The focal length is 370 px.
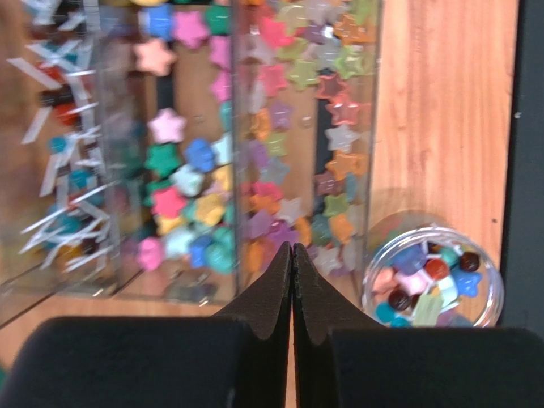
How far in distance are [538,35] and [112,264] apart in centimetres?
32.8

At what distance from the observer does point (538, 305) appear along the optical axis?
270 mm

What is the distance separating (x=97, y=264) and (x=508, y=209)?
11.95 inches

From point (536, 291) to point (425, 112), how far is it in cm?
16.4

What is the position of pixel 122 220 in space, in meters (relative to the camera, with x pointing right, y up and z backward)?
(-0.109, -0.012, -0.275)

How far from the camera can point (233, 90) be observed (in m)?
0.249

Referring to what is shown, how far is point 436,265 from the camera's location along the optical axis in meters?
0.227

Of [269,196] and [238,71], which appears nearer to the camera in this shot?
[238,71]

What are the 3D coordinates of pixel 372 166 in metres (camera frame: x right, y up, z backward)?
(0.074, 0.027, -0.265)

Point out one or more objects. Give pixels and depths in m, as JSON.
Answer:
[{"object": "jar", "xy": [431, 276], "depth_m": 0.227}]

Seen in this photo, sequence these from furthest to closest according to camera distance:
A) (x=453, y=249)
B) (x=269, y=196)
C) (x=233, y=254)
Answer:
(x=269, y=196) > (x=233, y=254) > (x=453, y=249)

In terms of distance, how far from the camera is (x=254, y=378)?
43 mm

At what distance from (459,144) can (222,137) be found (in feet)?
0.552

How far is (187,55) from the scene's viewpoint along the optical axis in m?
0.256

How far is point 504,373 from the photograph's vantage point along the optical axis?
29 mm

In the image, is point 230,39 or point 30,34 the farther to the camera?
point 30,34

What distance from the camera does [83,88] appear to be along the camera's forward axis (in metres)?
0.266

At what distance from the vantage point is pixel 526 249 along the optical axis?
0.262m
